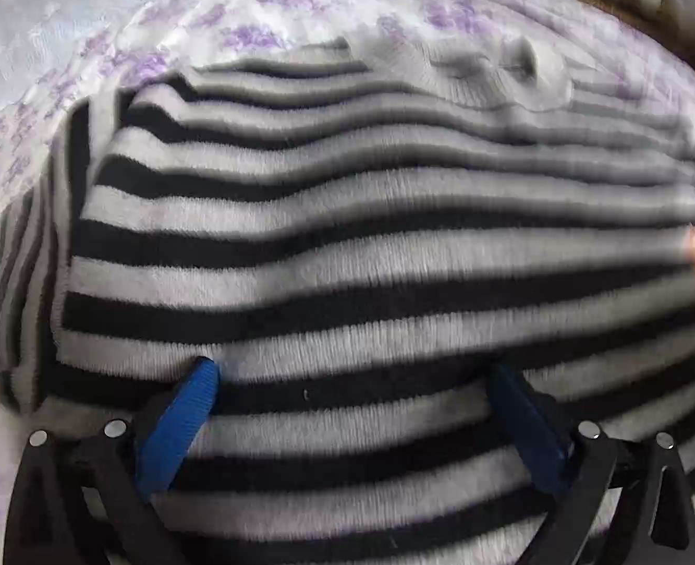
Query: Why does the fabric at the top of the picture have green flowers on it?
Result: The flowers on that fabric are purple, not green.
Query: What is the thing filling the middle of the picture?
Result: It is a striped knitted garment that looks like a sweater.
Query: depth from camera for the spot at pixel [474, 528]
Round it. Say it as you would aloud.
Result: seven centimetres
Query: Which one is deeper in the image, the spot at pixel [223, 473] or the spot at pixel [280, 32]?
Result: the spot at pixel [280, 32]
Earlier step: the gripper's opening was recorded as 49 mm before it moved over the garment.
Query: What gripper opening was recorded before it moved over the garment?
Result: 49 mm
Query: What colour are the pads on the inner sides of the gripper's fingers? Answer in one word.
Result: Blue
Query: depth of the spot at pixel [380, 484]
Round it. Say it as you would aloud.
Result: eight centimetres
Query: From the camera, how far is the black-and-white striped sweater @ [356, 264]? Round it. Say it as you would aloud.
Result: ten centimetres
